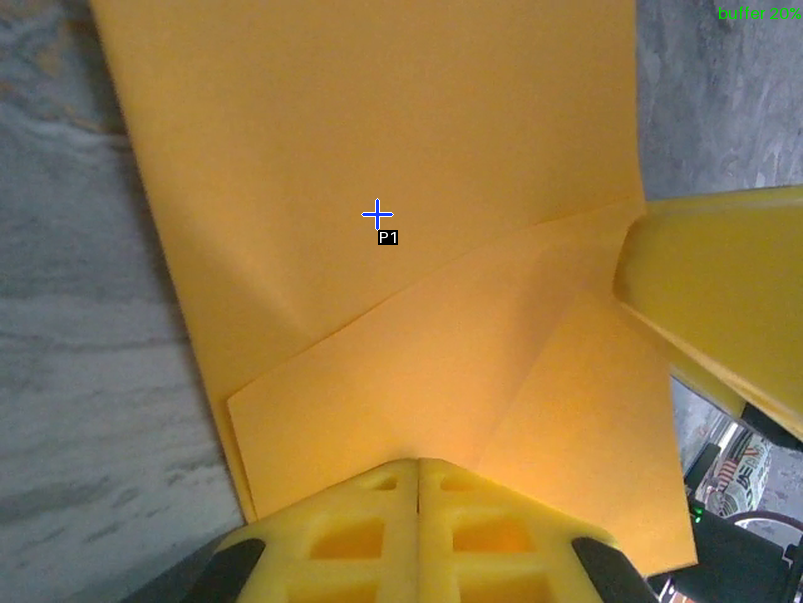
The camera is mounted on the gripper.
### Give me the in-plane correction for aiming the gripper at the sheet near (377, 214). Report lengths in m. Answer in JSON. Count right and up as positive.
{"right_m": -0.006, "up_m": 0.053}

